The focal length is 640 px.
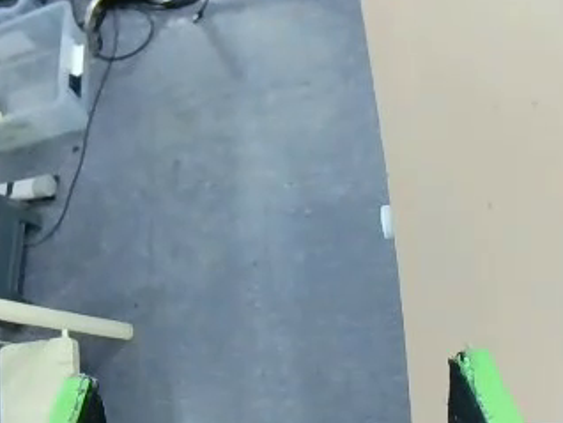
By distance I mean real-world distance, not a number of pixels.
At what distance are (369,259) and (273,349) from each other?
0.290m

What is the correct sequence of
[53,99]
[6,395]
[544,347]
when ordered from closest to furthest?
[544,347] < [6,395] < [53,99]

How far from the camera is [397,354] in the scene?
1.313 m

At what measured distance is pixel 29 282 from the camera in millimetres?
1605

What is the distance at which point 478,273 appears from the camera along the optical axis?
45.8cm

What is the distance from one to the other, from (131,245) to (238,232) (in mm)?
280

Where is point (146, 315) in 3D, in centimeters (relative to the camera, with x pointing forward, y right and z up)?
(148.5, -32.3, -24.9)

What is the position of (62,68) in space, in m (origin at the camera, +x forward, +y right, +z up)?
(1.636, -0.590, 0.392)

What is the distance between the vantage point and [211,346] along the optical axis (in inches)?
55.97

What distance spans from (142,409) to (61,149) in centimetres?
76.4

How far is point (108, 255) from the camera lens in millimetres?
1564

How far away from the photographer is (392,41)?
541mm

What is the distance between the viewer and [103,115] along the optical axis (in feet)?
5.612

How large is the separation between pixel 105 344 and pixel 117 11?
39.02 inches

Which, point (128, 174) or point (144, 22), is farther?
point (144, 22)

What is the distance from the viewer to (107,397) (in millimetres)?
1446

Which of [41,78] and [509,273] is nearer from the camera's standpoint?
[509,273]

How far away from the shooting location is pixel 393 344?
1320 millimetres

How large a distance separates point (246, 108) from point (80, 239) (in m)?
0.547

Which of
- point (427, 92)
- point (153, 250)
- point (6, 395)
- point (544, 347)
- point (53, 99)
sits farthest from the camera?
point (53, 99)

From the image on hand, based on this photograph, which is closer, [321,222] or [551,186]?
[551,186]

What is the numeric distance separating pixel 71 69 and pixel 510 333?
152.7 centimetres

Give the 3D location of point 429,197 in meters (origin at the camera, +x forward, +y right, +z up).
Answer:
(0.487, 0.115, 0.011)
